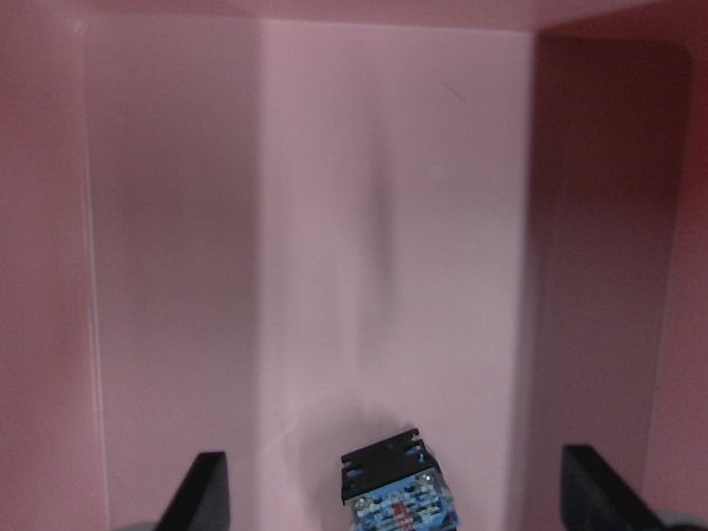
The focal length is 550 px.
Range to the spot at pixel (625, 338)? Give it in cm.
21.6 cm.
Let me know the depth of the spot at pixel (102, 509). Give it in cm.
20.4 cm.
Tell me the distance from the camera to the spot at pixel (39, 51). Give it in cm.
15.9 cm.
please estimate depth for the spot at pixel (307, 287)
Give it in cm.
20.1 cm.
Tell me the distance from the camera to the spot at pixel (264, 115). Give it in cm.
18.9 cm.
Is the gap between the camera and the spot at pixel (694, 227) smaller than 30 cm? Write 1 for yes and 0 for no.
1
